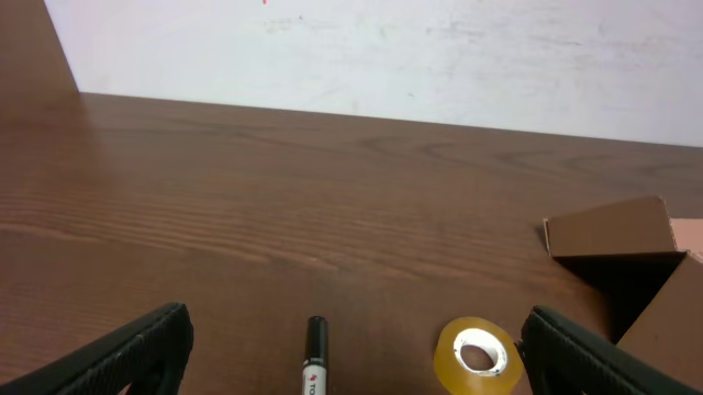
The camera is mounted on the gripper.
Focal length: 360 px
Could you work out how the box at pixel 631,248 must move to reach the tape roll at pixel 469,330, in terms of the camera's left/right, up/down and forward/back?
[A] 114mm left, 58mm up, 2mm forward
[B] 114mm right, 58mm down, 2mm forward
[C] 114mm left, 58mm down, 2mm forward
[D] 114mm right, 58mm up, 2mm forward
C

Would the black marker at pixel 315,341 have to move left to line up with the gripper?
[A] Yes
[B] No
B

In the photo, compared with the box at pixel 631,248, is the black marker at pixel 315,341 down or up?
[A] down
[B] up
A

